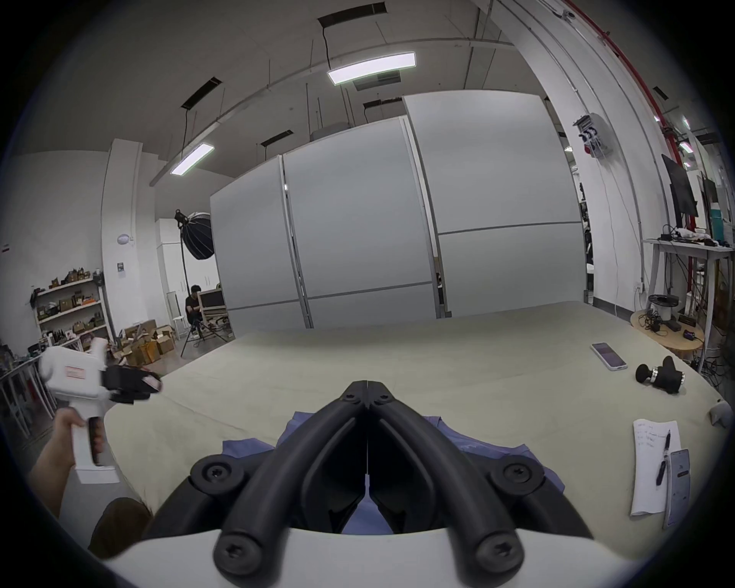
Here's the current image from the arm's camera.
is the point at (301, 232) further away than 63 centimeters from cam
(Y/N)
Y.

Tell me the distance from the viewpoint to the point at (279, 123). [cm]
Maybe 496.7 centimeters.

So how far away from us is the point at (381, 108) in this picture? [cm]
Around 520.0 centimeters.

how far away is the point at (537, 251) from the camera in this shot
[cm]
Depth: 117.8 centimeters.

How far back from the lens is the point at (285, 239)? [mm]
1601 millimeters, roughly.

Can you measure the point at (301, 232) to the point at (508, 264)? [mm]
Approximately 1497 millimeters.

